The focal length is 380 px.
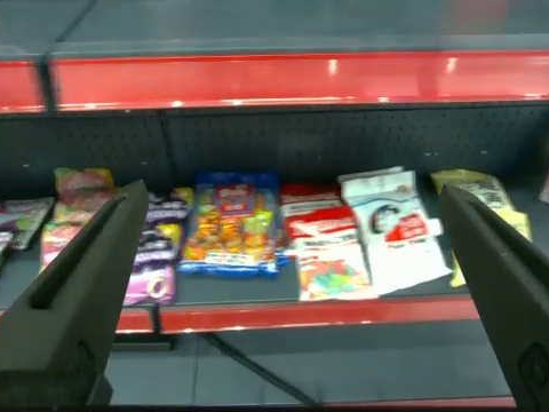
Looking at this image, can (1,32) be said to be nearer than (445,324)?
Yes

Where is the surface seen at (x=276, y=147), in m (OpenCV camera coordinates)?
(0.003, -0.114, 0.737)

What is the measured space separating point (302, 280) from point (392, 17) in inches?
15.79

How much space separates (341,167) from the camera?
787 mm

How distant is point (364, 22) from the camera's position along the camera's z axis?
0.349m

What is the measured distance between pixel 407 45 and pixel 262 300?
0.422 meters

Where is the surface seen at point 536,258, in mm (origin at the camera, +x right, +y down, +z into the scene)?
(61, 12, 88)

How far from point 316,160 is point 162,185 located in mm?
324

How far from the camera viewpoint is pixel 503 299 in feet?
0.297

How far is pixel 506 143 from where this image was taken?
0.769 metres

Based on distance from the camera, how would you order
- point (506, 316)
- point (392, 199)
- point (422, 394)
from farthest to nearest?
point (422, 394) → point (392, 199) → point (506, 316)

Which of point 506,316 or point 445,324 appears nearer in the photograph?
point 506,316

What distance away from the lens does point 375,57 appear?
1.012 ft

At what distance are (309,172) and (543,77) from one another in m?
0.495

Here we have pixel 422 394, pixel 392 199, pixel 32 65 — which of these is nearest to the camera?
pixel 32 65

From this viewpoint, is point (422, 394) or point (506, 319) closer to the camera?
point (506, 319)

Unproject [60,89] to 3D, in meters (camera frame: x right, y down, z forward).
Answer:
(-0.178, -0.096, 0.307)

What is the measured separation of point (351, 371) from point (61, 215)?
2.427ft

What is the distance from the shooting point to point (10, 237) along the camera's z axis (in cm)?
64.6

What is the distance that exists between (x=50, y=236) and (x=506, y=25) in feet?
2.295

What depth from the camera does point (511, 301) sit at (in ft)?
0.286

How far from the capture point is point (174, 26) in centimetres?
33.8

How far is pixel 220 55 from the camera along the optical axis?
303mm
